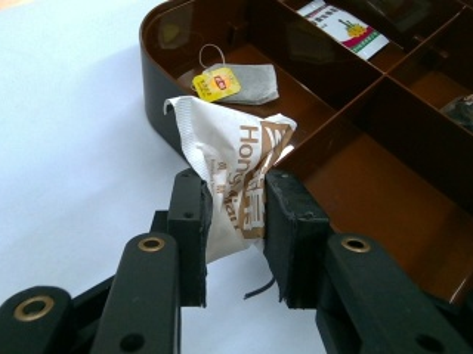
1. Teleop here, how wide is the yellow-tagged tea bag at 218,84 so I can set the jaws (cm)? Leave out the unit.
3.2
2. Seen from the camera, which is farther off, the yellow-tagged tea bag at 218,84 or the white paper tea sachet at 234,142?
yellow-tagged tea bag
